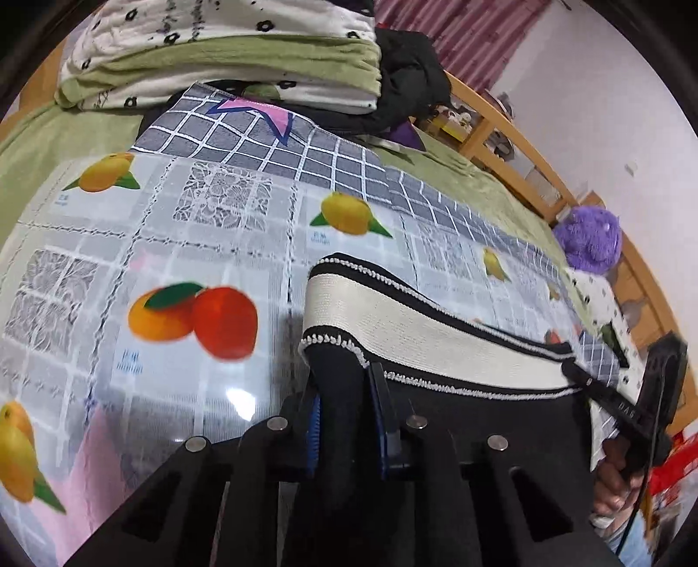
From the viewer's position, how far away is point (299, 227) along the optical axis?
21.6cm

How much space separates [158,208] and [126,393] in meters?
0.14

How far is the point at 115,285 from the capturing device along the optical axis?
0.408 ft

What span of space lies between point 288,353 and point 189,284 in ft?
0.26

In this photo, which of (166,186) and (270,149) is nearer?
(166,186)

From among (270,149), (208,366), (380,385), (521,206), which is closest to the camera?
(380,385)

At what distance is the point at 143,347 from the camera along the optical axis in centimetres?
11.8

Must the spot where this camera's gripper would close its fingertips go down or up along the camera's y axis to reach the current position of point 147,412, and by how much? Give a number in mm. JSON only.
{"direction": "down", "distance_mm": 21}

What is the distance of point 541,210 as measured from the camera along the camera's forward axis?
100.1cm

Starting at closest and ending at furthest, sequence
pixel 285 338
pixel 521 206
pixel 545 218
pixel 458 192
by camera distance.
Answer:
pixel 285 338 < pixel 458 192 < pixel 521 206 < pixel 545 218

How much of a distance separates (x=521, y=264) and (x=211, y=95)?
59.6cm

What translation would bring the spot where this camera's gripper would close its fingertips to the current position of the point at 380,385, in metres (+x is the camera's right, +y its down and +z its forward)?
(0.014, -0.002, -0.029)

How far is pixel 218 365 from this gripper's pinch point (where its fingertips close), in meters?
0.07

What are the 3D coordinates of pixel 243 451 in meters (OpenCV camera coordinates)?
(-0.029, 0.042, 0.064)

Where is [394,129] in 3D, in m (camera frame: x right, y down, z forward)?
(0.100, -0.348, 0.452)

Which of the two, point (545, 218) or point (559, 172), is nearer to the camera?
point (545, 218)

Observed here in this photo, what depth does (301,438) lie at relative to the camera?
0.07 metres

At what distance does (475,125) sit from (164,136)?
0.95 meters

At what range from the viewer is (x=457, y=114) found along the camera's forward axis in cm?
130.4

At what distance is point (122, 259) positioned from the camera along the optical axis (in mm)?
134

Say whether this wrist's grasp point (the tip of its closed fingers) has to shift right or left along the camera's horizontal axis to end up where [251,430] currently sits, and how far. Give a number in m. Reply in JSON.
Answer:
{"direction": "left", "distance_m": 0.029}

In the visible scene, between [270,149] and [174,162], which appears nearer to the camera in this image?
[174,162]

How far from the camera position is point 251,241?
0.19 meters

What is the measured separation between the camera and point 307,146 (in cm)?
32.9

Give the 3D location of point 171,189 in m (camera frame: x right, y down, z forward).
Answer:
(-0.146, -0.096, 0.177)

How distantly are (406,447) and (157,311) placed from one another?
0.489 ft

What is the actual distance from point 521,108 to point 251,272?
2.47 m
